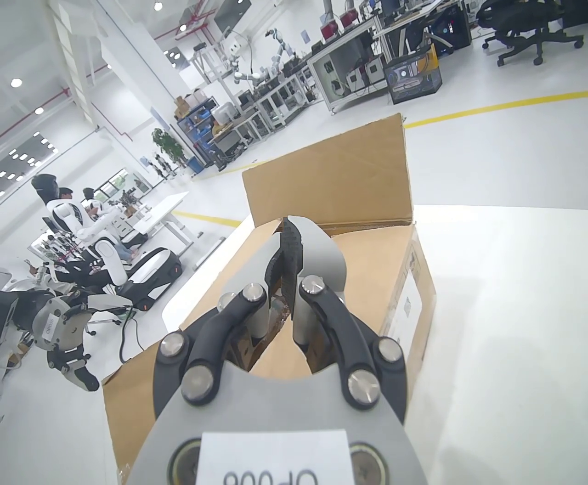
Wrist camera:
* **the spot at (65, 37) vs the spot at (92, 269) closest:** the spot at (92, 269)
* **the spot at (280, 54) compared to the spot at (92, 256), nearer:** the spot at (92, 256)
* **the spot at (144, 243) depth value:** 4.1 meters
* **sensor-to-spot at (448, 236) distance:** 0.4 meters
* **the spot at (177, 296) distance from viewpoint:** 0.8 meters
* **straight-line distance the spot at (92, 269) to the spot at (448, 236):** 2.8 meters
